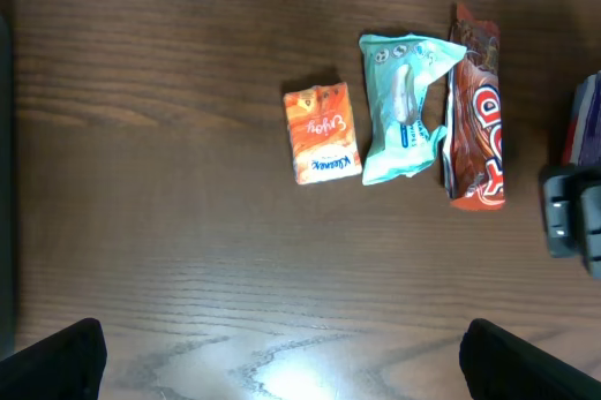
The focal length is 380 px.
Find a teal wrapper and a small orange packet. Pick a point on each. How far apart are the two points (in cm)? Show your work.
Teal wrapper: at (411, 59), depth: about 28.4 cm
Small orange packet: at (316, 105), depth: about 29.5 cm
Difference in the image plane: about 7.8 cm
Depth difference = 29.5 - 28.4 = 1.1 cm
Straight-line distance = sqrt(difference in the image plane^2 + depth difference^2) = sqrt(7.8^2 + 1.1^2) = 7.9 cm
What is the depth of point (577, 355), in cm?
34.1
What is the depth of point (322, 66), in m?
0.323
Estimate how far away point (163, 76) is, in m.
0.317
